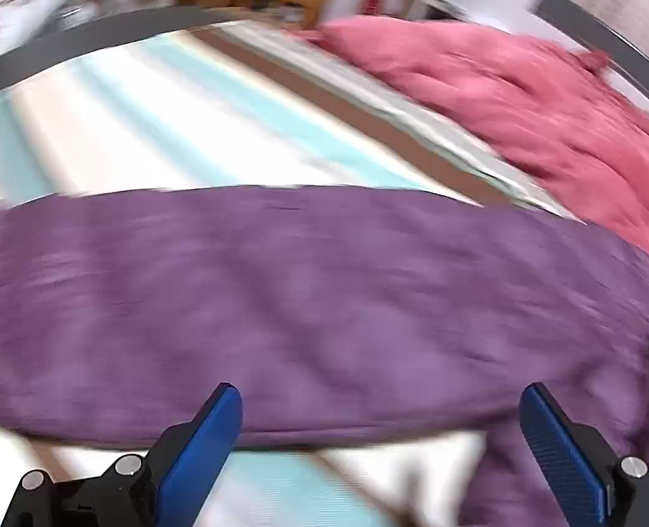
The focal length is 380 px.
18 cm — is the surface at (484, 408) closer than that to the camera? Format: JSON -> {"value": true}
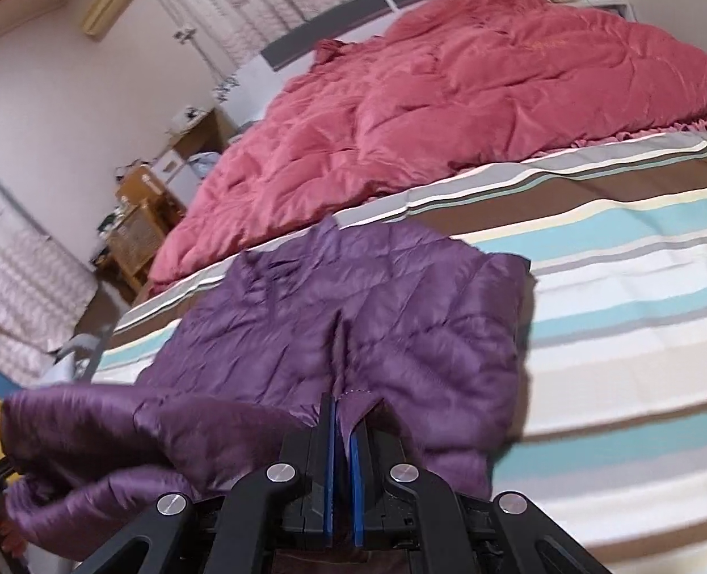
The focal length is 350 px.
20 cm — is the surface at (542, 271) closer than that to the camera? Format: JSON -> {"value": false}
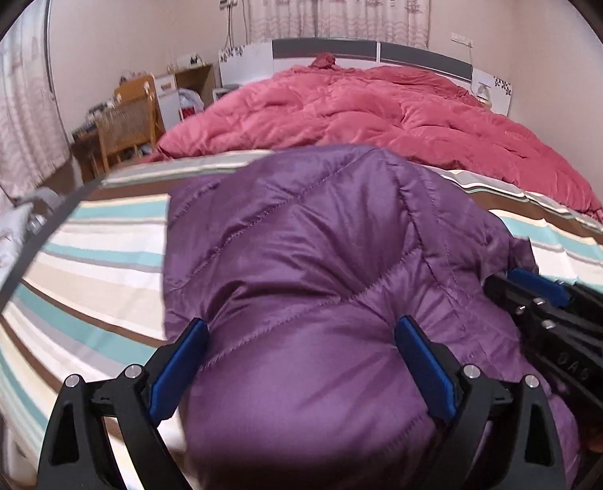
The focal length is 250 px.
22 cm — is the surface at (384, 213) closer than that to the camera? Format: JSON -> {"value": true}
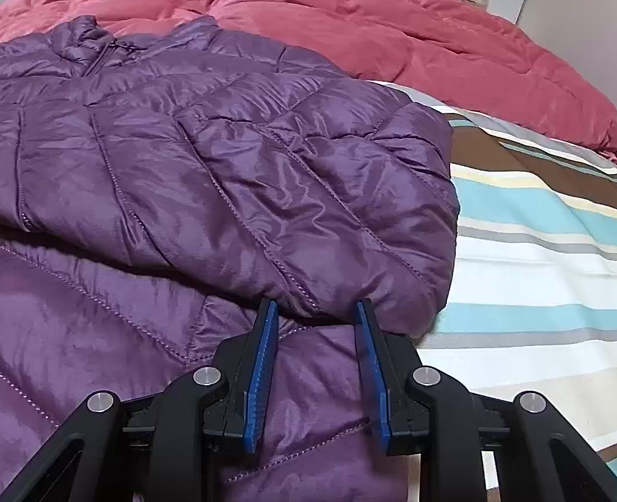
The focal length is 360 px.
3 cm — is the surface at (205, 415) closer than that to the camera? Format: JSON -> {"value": false}
